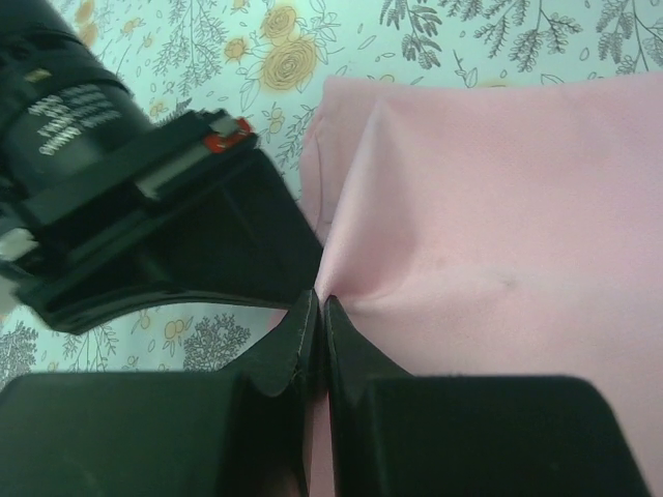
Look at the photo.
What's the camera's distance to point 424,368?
16.6 centimetres
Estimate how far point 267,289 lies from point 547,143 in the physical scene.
13.6 centimetres
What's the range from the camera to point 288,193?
17.6 centimetres
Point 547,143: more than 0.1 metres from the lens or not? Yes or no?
yes
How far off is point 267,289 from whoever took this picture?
17.0 centimetres
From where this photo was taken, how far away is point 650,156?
15.8 centimetres
